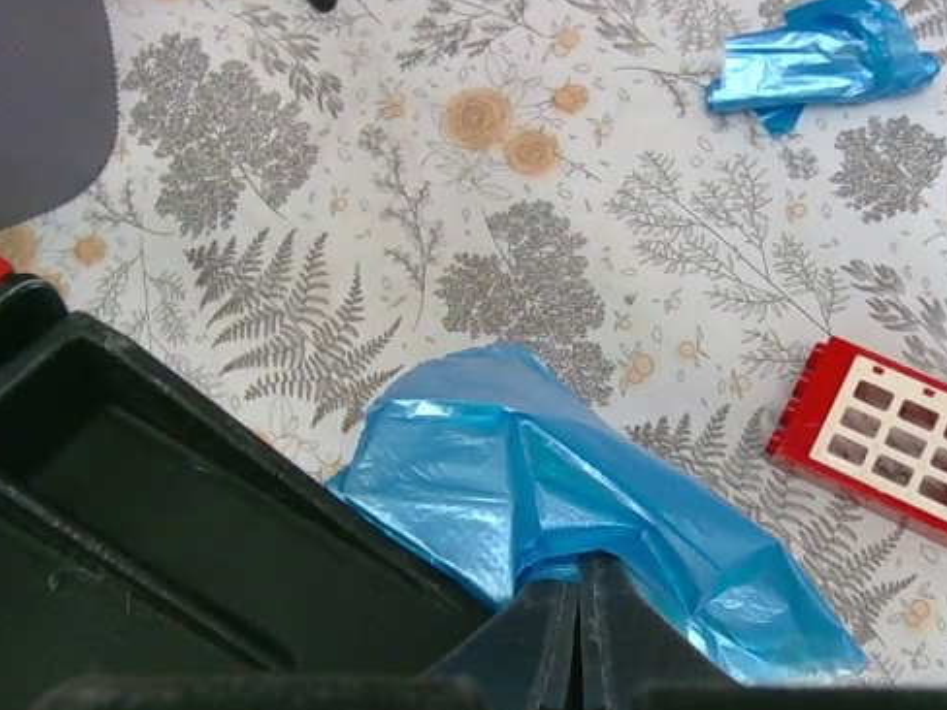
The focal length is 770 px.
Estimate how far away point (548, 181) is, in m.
0.428
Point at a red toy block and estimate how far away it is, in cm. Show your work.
Location: (899, 439)
Edges: (867, 502), (925, 377)
Span in pixels = √((925 − 867)² + (502 − 377)²) = 138 px
Real span ≈ 6.4 cm
Distance from the camera = focal length × real span ÷ span in pixels = 770 × 6.4 ÷ 138 = 35.7 cm
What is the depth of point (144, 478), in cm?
10.7
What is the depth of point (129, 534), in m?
0.104
